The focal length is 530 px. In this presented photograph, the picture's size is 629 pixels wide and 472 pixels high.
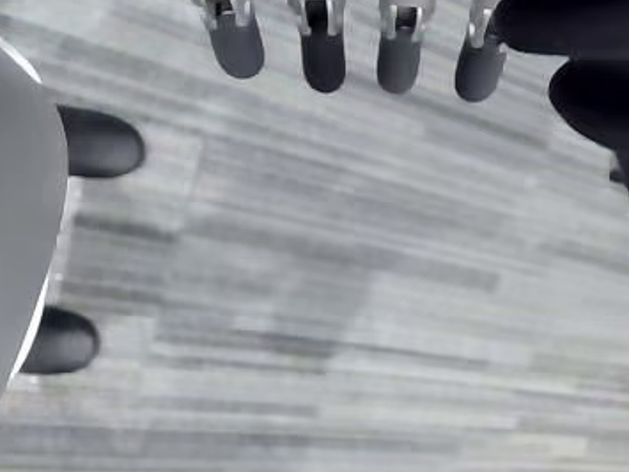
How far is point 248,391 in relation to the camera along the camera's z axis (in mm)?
650

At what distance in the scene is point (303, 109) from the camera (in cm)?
59.7

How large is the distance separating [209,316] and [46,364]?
15.7cm

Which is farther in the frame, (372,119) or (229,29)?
(372,119)

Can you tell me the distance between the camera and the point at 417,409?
2.423ft

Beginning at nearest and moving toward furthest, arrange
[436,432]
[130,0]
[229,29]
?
[229,29] < [130,0] < [436,432]

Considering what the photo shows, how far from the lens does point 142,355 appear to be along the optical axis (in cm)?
60.1

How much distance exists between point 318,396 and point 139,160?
1.152 feet

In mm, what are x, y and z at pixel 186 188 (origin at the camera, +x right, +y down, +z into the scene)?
(-132, -51, 576)

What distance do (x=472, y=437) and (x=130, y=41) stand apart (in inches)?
26.82

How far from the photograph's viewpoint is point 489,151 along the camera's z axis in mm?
689

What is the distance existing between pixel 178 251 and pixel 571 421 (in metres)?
0.68

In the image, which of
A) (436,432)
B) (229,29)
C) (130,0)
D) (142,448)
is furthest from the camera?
(436,432)

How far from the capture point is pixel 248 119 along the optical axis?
1.906 ft

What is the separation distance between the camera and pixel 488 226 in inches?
28.09

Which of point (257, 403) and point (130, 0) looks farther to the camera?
point (257, 403)

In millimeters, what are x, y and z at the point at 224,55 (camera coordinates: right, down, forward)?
(-25, -51, 150)

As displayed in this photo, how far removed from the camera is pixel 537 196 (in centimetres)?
73.3

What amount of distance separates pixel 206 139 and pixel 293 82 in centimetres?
11.3

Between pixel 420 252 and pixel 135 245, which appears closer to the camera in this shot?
pixel 135 245

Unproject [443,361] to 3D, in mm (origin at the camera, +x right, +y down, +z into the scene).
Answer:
(179, 170, 737)

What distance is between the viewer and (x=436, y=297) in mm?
710

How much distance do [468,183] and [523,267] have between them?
0.16 meters
